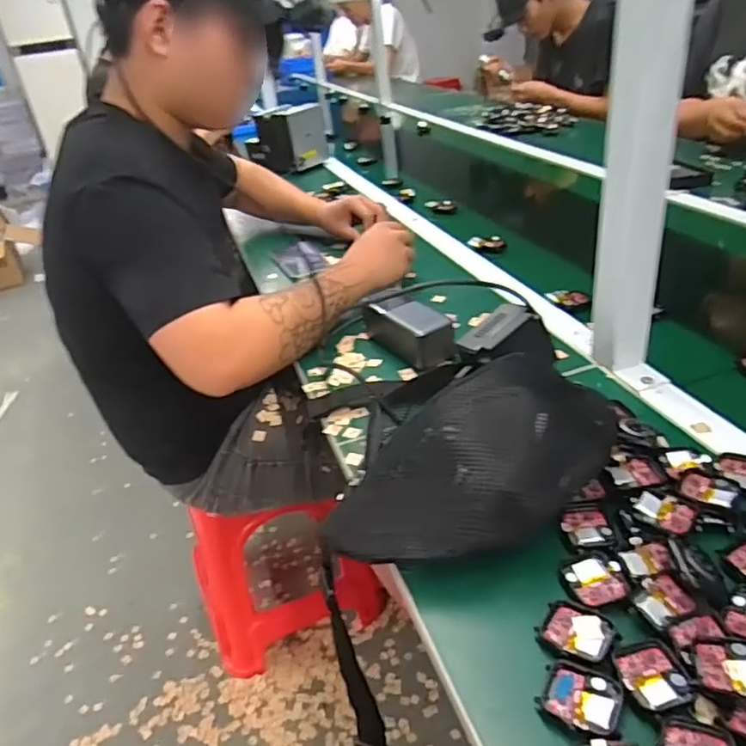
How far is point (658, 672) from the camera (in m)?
0.37
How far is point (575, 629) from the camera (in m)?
0.40
